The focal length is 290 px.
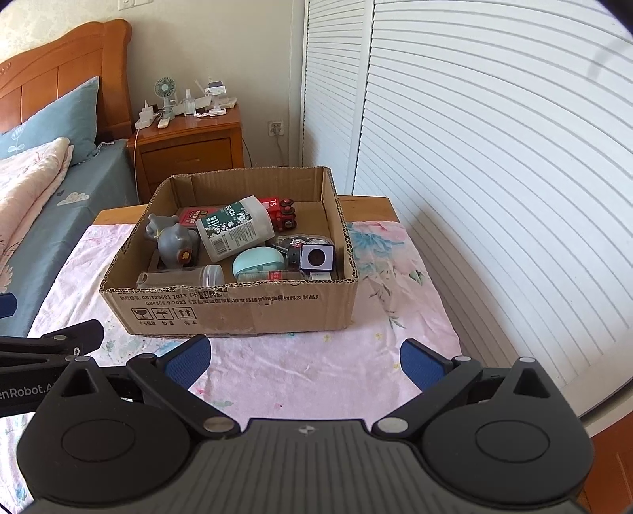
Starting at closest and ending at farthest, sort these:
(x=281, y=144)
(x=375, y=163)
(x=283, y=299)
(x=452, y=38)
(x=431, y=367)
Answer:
(x=431, y=367), (x=283, y=299), (x=452, y=38), (x=375, y=163), (x=281, y=144)

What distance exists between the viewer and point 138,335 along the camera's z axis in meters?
0.293

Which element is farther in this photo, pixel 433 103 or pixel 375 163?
pixel 375 163

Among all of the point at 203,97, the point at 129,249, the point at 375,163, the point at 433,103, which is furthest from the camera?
the point at 203,97

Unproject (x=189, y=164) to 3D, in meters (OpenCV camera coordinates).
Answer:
(-0.479, -0.435, 1.087)

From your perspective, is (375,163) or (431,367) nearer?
(431,367)

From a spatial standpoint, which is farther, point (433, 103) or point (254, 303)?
point (433, 103)

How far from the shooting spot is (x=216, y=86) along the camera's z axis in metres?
1.029

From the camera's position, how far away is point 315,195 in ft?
1.527

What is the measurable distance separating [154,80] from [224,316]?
141.0 centimetres

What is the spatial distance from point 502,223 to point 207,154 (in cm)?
107.4

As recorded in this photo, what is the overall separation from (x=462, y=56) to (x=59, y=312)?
71.3 cm

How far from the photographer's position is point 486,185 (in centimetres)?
36.9

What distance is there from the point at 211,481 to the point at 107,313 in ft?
1.191

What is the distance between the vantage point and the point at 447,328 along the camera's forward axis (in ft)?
1.007

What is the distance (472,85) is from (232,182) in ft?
1.339

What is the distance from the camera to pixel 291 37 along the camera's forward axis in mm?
1107

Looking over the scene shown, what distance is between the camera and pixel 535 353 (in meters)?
0.309

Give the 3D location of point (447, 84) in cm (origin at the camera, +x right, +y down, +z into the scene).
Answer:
(23.6, -31.4, 38.2)

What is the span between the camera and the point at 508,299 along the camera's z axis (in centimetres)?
36.2

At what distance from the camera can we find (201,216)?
1.355ft

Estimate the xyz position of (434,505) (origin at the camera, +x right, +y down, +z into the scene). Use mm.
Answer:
(21, 38, 33)

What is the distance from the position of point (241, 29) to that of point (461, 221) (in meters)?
1.340
